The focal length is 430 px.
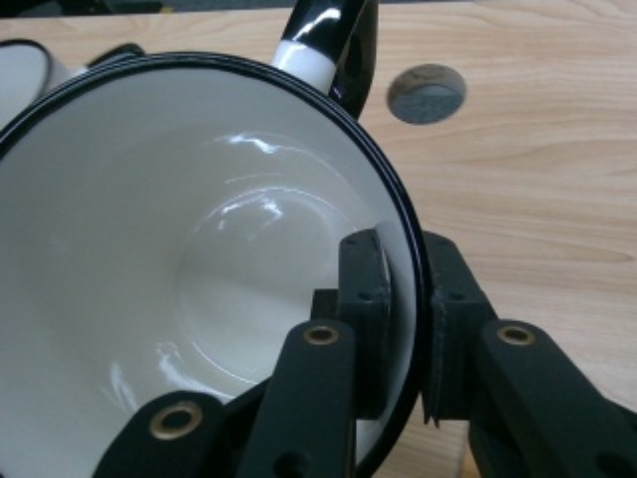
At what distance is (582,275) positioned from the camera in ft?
0.633

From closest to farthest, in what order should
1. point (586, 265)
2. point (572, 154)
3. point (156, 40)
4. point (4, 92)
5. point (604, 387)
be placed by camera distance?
point (604, 387) < point (586, 265) < point (572, 154) < point (4, 92) < point (156, 40)

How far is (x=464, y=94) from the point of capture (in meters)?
0.258

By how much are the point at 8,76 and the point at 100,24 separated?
0.198 meters

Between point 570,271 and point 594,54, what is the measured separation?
0.141 m

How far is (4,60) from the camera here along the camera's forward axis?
240 millimetres

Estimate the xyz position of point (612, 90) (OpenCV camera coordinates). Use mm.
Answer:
(166, -84, 229)

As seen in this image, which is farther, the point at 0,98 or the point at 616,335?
the point at 0,98

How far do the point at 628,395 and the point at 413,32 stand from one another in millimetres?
250

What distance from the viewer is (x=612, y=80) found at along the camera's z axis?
0.232m

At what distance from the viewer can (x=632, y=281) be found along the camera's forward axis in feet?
0.608

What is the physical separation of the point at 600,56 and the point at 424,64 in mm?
104

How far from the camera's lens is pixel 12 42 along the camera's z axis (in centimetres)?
23.7

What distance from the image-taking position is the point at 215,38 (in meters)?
0.350

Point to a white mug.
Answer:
(166, 269)

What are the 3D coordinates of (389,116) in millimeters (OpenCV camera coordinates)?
(44, -76, 266)

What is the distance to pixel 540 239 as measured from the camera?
0.206 meters

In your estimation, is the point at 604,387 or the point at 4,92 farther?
the point at 4,92
